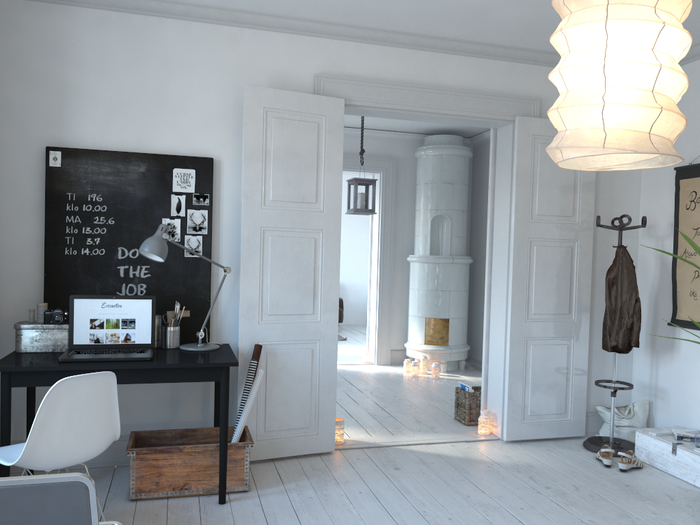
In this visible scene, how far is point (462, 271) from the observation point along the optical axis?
22.9 ft

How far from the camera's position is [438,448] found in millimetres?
4218

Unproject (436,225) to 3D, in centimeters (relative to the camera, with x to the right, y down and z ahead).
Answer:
(101, -56, 705)

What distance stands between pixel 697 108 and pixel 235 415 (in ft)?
12.4

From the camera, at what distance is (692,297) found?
417 cm

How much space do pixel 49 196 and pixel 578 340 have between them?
3.70 meters

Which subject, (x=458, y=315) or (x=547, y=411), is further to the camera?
(x=458, y=315)

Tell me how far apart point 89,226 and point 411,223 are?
4.49 meters

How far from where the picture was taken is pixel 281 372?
3856 mm

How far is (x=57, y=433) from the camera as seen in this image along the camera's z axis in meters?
2.43

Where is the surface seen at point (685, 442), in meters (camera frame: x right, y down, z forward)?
(2.13, 1.07, 3.84)

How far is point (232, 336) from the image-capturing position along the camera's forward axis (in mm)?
3897

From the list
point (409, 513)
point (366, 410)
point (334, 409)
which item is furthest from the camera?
point (366, 410)

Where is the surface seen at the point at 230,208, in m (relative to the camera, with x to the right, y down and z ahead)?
(-0.76, -0.41, 3.86)

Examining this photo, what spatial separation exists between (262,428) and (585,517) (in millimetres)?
1925

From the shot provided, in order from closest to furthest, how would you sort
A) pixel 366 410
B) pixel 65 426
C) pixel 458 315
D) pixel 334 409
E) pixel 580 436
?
pixel 65 426 < pixel 334 409 < pixel 580 436 < pixel 366 410 < pixel 458 315

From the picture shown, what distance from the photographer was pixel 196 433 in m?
3.56

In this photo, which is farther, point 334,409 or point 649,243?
point 649,243

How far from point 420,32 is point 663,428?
3152 millimetres

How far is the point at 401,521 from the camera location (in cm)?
305

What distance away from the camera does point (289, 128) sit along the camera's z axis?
3.81 meters

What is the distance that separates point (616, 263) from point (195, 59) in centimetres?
311

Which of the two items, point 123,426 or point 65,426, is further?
point 123,426
